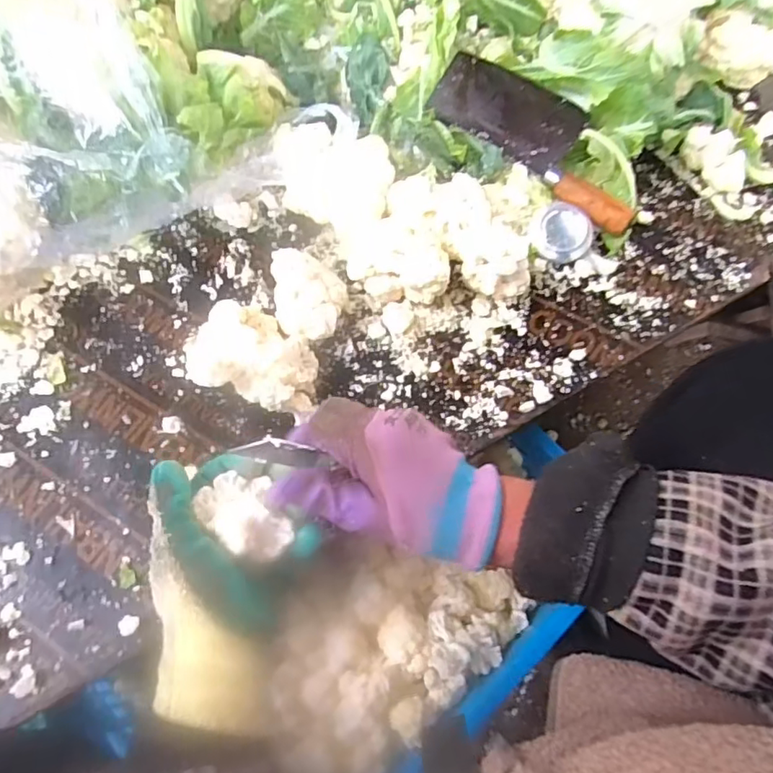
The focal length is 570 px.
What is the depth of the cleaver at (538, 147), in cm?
61.6
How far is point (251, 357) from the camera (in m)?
0.478
